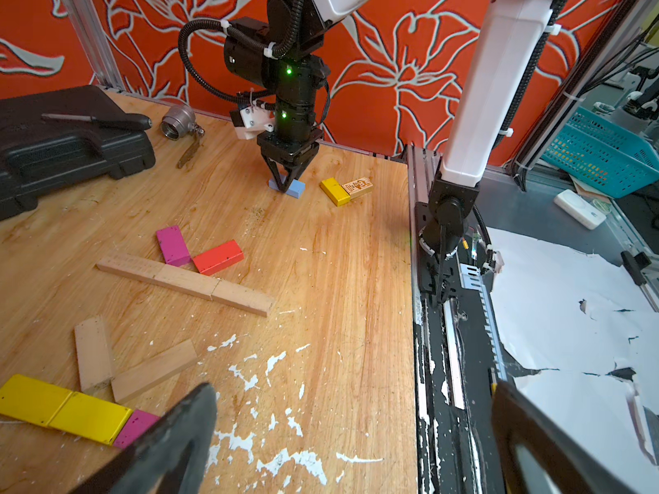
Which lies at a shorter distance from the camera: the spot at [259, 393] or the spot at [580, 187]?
The spot at [259, 393].
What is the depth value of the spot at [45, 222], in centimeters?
~42.6 centimeters.
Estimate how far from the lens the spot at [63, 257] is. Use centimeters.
~39.7 centimeters.
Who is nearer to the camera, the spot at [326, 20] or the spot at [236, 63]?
The spot at [326, 20].
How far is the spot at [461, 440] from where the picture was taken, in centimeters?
~31.5 centimeters.
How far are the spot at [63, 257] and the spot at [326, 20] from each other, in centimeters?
~44.0 centimeters.
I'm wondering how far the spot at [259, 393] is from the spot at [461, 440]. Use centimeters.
~23.9 centimeters.
